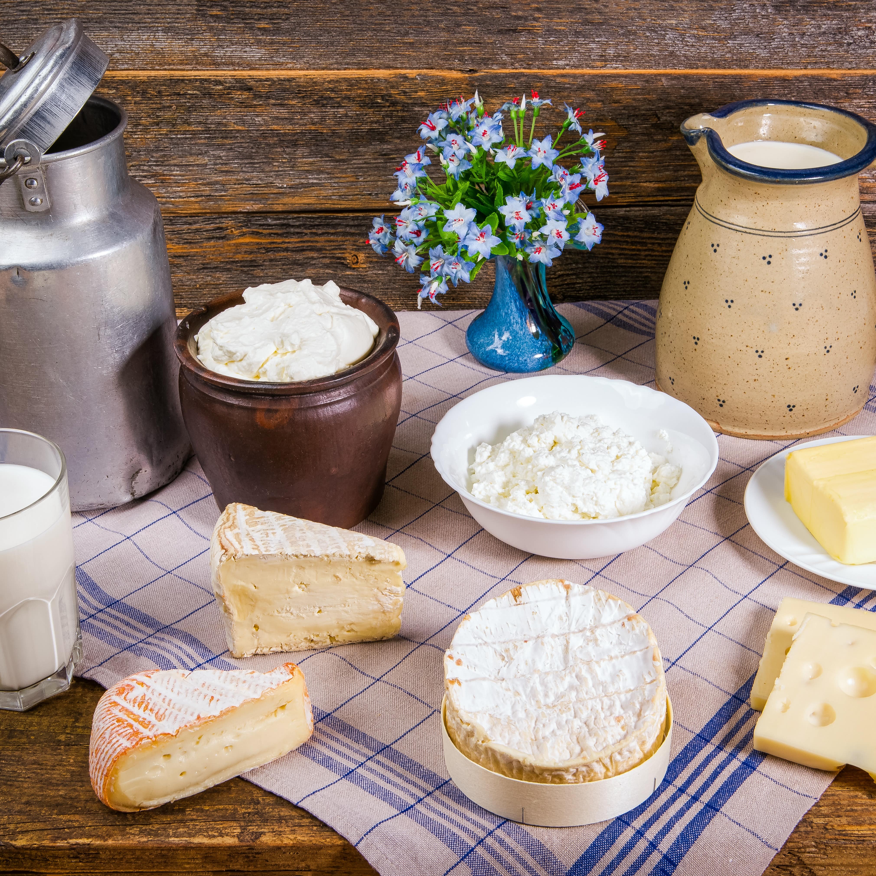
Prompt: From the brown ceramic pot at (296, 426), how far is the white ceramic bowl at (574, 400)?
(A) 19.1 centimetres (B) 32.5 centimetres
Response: A

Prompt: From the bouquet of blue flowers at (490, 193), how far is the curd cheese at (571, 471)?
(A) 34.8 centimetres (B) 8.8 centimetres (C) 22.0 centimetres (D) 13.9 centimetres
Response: C

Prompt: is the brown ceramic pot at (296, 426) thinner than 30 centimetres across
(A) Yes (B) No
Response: A

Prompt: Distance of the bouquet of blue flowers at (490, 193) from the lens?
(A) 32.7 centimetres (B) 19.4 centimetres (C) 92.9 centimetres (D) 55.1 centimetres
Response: C

